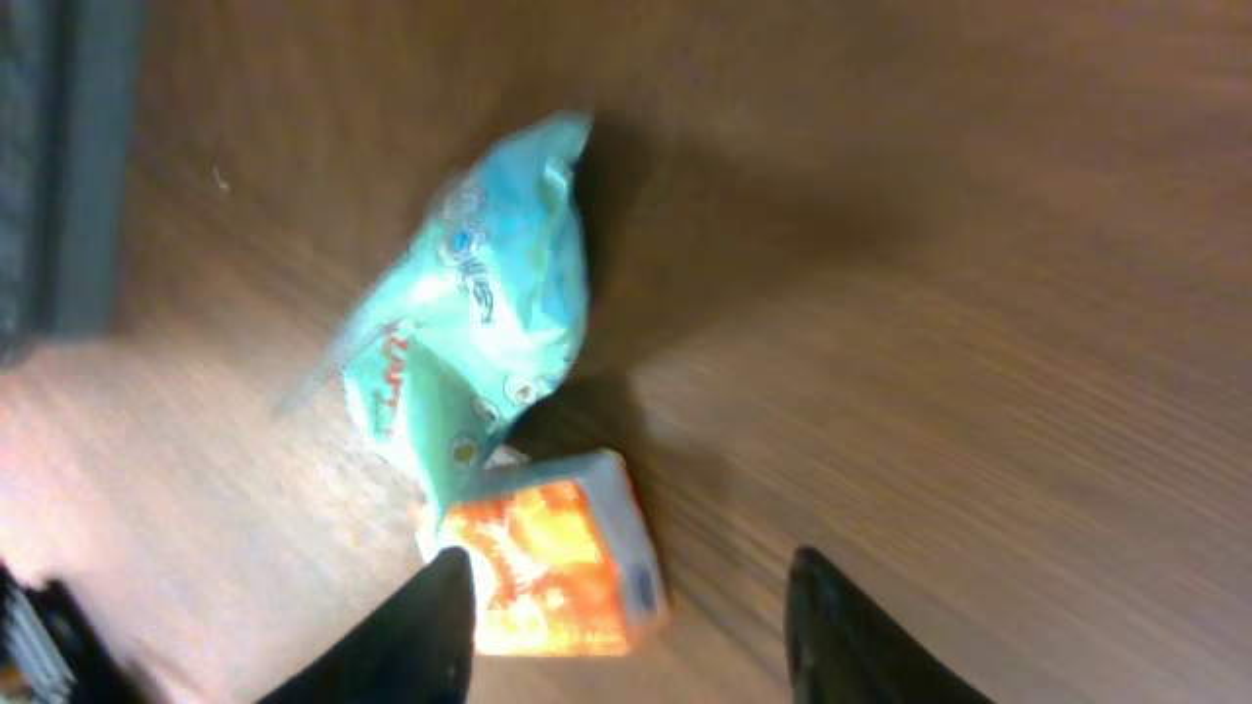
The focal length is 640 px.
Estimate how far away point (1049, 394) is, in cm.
13.6
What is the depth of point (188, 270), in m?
0.32
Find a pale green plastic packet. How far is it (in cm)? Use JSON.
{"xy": [458, 341], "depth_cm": 17.7}
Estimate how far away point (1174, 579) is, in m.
0.13
